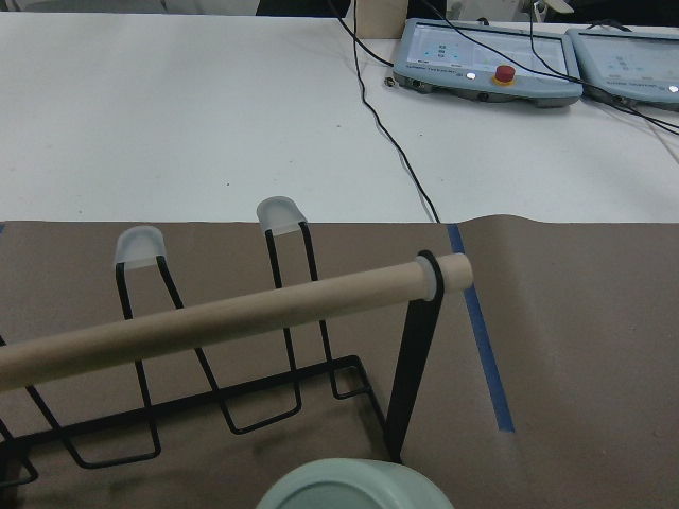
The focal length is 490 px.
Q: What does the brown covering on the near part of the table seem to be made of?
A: It seems to be made of brown paper.
Q: Depth reading at pixel (499, 218)?
A: 45.2 centimetres
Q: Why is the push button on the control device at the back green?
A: The button isn't green; it is red.
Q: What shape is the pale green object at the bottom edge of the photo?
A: It looks round, with a curved top edge.
